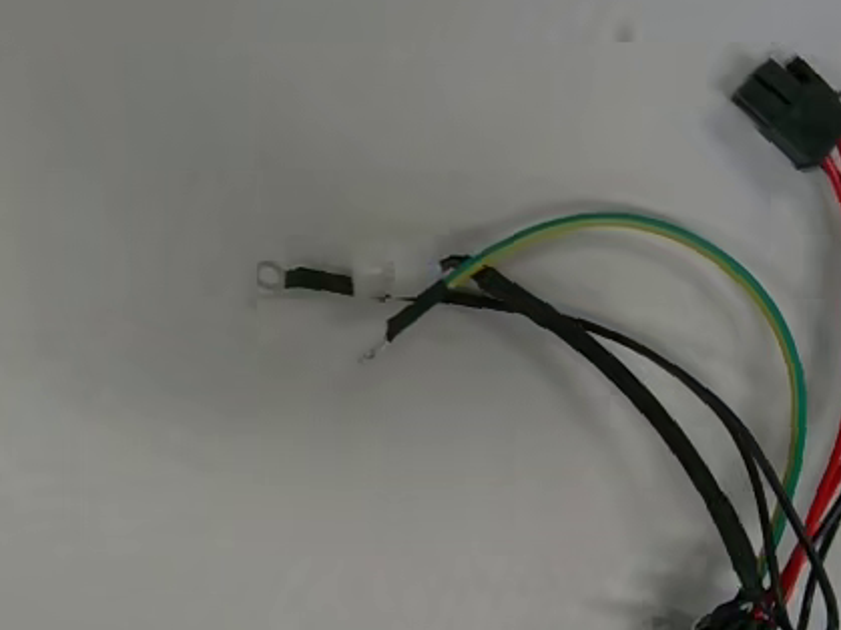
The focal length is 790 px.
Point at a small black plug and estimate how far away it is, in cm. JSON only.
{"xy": [793, 105], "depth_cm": 18.7}
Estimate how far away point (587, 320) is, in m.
0.205
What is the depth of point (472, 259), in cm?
20.0
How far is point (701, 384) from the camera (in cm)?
20.6
